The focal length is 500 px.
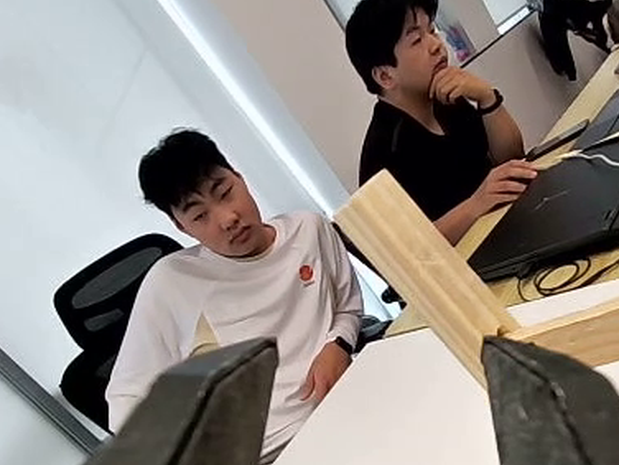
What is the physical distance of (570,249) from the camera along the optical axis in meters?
0.563

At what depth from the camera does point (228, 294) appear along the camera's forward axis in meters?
1.055

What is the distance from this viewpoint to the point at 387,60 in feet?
3.630

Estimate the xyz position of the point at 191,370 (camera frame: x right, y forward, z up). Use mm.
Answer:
(-18, 77, -21)

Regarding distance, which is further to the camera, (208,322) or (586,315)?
(208,322)

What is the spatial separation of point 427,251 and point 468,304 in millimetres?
30

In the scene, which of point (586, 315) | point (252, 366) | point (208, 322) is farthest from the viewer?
point (208, 322)

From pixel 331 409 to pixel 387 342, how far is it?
0.139 meters

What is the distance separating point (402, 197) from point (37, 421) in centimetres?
140.5

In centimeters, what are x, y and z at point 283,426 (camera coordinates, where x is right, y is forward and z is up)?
(-5.5, 99.0, -39.4)

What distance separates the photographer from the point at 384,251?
8.80 inches

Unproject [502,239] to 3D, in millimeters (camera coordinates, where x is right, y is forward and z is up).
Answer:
(284, 715, -9)

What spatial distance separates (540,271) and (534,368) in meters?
0.584

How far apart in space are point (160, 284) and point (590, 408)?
3.497 ft

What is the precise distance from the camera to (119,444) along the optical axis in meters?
0.063

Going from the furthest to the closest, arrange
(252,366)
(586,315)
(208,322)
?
(208,322), (586,315), (252,366)

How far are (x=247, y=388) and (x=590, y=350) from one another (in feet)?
0.571

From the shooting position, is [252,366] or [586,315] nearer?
[252,366]

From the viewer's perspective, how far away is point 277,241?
43.85 inches

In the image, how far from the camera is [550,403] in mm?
62

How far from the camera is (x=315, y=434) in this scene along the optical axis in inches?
24.69

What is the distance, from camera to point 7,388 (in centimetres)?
131.7
